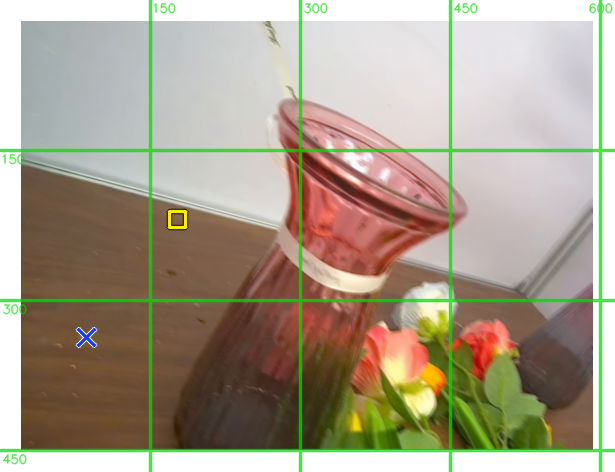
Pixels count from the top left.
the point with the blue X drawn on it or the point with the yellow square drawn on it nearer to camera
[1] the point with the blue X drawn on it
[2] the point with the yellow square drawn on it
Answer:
[1] the point with the blue X drawn on it
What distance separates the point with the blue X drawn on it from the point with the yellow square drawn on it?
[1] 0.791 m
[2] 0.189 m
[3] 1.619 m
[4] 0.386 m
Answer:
[2] 0.189 m
